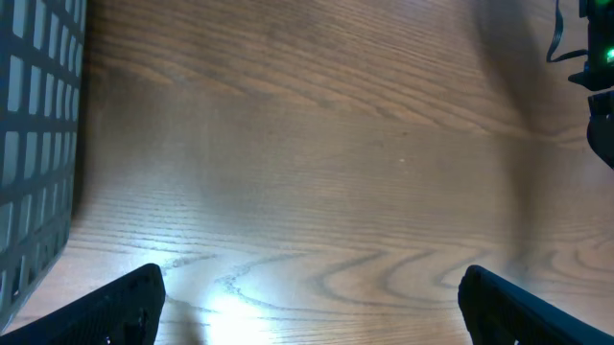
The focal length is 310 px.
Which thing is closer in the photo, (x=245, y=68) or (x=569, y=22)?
(x=245, y=68)

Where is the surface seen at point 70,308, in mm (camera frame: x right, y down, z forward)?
(-51, 29, 66)

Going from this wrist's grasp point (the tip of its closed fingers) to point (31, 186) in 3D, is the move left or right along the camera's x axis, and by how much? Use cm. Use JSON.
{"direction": "left", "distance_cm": 16.0}

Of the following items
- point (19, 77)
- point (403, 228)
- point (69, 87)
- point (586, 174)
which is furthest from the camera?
point (586, 174)

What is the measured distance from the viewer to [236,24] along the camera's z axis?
335mm

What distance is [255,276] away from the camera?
370mm

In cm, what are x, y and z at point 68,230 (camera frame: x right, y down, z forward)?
(-23.1, 5.5, 29.6)

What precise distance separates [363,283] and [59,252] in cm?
33.6

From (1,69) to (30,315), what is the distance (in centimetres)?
28.2

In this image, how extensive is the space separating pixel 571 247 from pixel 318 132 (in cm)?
52.4

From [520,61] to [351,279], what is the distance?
0.415 meters

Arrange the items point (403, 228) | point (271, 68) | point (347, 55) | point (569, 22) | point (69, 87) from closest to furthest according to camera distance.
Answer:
point (69, 87) → point (271, 68) → point (347, 55) → point (403, 228) → point (569, 22)

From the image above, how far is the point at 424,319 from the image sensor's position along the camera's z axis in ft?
1.506

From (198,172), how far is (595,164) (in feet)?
2.197

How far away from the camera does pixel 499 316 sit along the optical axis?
78mm

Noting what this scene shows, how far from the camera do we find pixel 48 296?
303mm

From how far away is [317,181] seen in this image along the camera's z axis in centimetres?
38.3

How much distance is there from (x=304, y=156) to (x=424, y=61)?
0.691 ft

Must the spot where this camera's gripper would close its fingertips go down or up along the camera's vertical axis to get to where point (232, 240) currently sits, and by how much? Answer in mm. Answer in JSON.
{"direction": "down", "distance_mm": 43}

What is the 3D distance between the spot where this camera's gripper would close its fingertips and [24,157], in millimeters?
172

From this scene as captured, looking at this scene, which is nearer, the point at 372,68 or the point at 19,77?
the point at 19,77

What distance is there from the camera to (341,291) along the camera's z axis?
0.409 meters

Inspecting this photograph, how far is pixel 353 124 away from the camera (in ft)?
1.284

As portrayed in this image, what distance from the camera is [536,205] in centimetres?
51.3

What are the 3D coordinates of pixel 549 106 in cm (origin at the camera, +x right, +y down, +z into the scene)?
(39.1, -10.8, 50.2)

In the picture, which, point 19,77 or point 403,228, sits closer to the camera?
point 19,77

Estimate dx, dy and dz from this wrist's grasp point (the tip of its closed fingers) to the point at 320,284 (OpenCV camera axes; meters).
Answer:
(0.016, 0.108, 0.303)
